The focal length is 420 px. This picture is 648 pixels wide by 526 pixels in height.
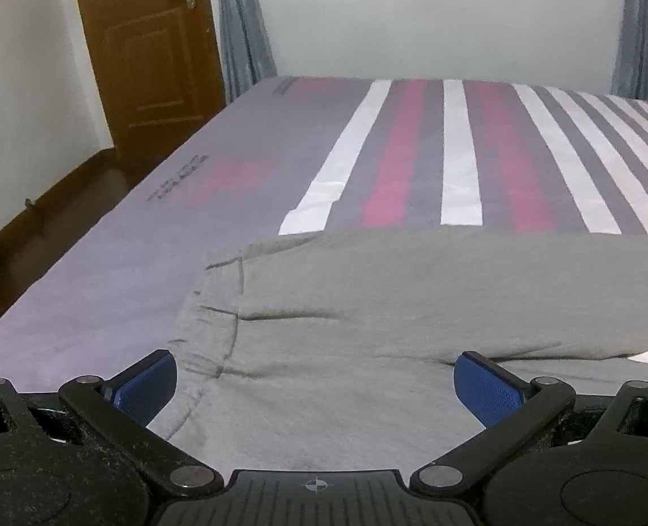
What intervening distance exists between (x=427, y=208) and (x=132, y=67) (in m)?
1.939

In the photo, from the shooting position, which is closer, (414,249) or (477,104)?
(414,249)

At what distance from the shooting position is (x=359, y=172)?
63.3cm

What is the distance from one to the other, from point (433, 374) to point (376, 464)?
91mm

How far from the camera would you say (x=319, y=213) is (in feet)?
1.737

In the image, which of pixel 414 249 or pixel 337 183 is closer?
pixel 414 249

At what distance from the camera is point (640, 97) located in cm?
134.8

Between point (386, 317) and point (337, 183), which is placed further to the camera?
point (337, 183)

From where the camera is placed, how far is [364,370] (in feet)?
1.088

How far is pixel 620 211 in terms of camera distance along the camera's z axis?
1.632ft

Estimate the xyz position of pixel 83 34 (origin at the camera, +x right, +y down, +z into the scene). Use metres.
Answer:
(-1.264, -1.206, 1.726)

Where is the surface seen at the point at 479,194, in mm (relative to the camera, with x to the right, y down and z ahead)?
(221, -97, 566)

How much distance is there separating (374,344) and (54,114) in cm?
213.7

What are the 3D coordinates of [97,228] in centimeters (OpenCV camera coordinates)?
(-31.9, -4.8, 53.4)

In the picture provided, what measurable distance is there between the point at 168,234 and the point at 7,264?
1.463 m

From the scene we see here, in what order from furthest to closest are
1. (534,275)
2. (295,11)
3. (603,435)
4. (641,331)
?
(295,11) > (534,275) > (641,331) > (603,435)

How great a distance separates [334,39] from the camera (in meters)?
1.639

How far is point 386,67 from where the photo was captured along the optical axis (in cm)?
166.3

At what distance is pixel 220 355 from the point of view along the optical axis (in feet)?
1.126

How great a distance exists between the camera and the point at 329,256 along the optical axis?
0.440 meters

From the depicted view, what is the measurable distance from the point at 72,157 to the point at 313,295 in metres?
2.104

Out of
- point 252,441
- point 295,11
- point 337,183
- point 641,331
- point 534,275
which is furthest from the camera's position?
point 295,11

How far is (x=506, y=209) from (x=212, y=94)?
67.37 inches
